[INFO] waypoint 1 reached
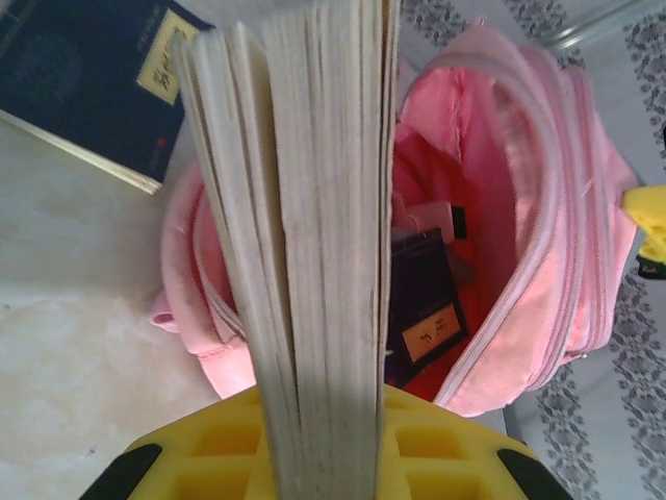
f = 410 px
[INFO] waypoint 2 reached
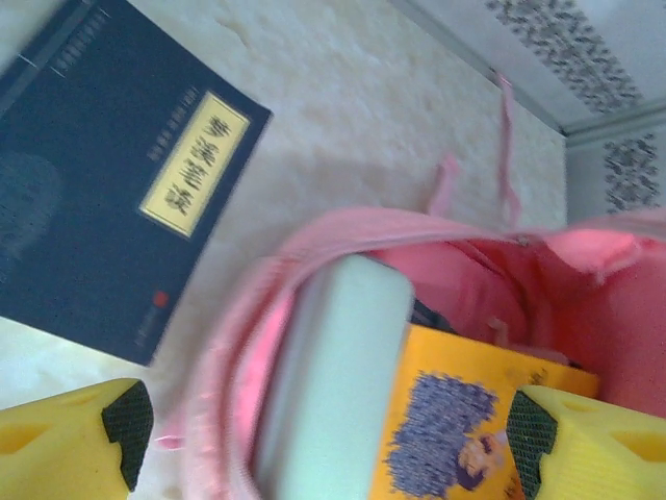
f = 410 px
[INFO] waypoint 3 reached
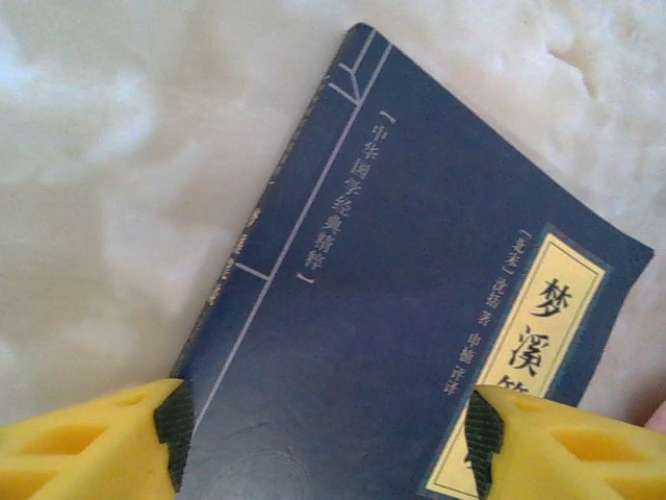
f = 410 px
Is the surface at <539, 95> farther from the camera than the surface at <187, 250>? Yes
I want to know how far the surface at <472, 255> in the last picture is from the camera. About 12.1 centimetres
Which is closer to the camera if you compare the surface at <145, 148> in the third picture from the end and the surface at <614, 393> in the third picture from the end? The surface at <145, 148> in the third picture from the end
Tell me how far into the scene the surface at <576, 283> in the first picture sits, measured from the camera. About 23.4 centimetres
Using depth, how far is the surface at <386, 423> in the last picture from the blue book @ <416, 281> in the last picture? About 4.3 centimetres
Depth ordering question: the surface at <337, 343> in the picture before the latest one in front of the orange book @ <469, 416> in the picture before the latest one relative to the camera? Yes
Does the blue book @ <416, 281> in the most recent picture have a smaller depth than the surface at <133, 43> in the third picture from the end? Yes
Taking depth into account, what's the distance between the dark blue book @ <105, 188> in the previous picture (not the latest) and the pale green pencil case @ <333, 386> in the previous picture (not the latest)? About 16.4 centimetres
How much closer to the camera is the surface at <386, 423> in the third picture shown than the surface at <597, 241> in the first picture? 13.0 centimetres
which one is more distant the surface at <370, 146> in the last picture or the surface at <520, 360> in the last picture The surface at <520, 360> in the last picture
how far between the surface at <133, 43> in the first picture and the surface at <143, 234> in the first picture About 16.0 centimetres
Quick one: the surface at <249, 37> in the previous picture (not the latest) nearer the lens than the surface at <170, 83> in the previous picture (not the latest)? No
